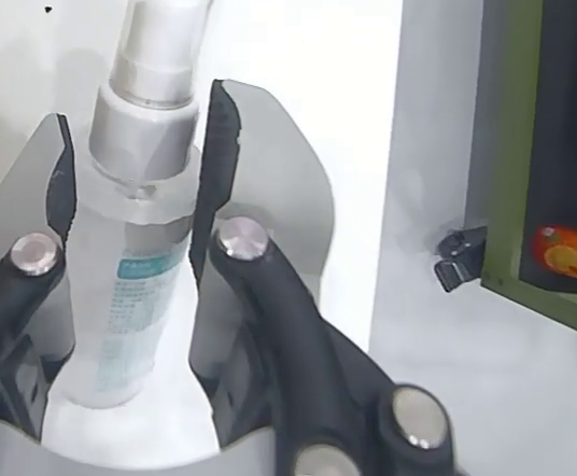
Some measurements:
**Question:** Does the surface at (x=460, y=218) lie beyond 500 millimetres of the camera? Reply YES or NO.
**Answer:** YES

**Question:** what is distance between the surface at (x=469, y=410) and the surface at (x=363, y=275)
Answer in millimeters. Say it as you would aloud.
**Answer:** Eight hundred sixty-four millimetres

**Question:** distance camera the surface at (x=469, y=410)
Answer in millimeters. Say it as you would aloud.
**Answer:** One thousand nine millimetres

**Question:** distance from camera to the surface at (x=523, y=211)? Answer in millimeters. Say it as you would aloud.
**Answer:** Seven hundred ninety-seven millimetres

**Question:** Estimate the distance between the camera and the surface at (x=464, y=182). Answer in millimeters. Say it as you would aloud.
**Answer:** Nine hundred twenty-two millimetres

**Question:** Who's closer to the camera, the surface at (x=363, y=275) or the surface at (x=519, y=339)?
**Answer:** The surface at (x=363, y=275)

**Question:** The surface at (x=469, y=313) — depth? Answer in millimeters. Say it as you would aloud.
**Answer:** Nine hundred seventy-one millimetres

